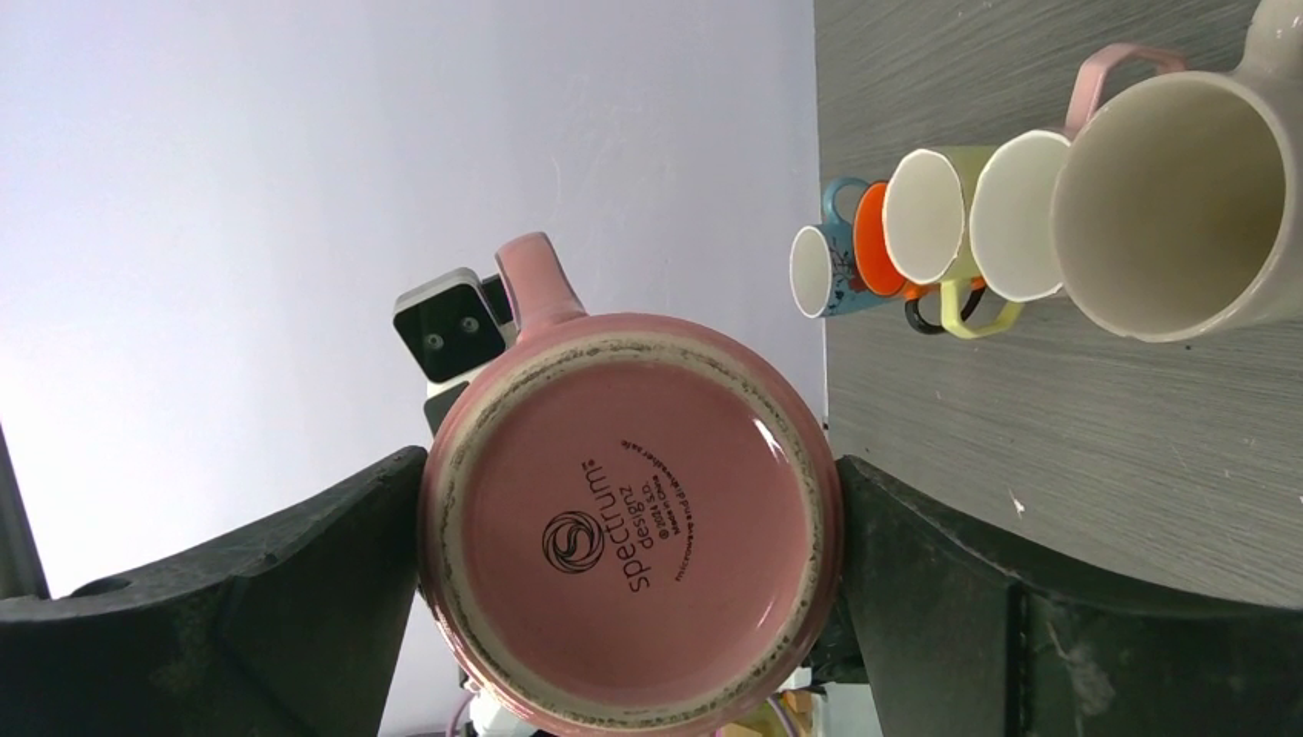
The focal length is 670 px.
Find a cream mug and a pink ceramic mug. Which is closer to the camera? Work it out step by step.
Cream mug: at (1016, 183), depth ≈ 33.7 cm
Pink ceramic mug: at (630, 495), depth ≈ 12.1 cm
Depths: 12.1 < 33.7
Answer: pink ceramic mug
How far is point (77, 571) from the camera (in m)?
0.754
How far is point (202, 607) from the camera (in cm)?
6.4
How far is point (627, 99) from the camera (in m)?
0.789
